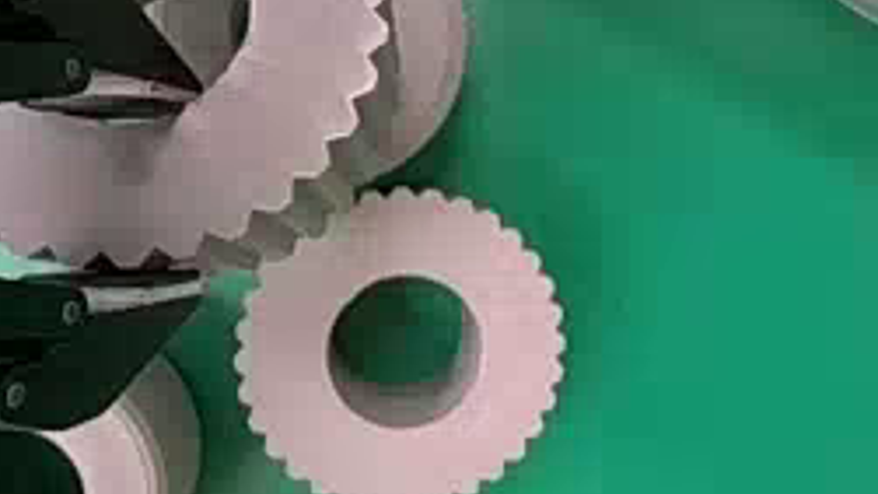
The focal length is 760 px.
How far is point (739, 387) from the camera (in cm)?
31.8
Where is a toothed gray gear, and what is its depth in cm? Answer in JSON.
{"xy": [393, 450], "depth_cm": 24.1}
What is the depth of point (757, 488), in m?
0.321
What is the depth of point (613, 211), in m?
0.306
